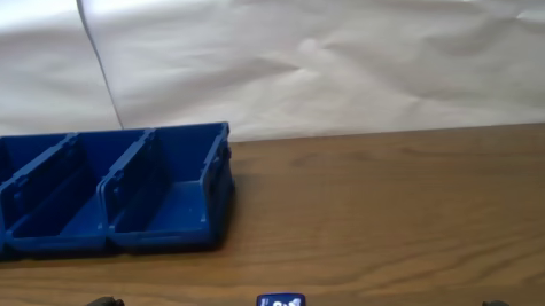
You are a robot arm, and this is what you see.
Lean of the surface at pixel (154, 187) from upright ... 0 degrees
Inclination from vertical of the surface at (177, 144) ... 5 degrees
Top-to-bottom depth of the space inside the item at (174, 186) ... 0.079 meters
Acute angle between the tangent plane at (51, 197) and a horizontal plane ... 88 degrees
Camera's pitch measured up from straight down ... 64 degrees
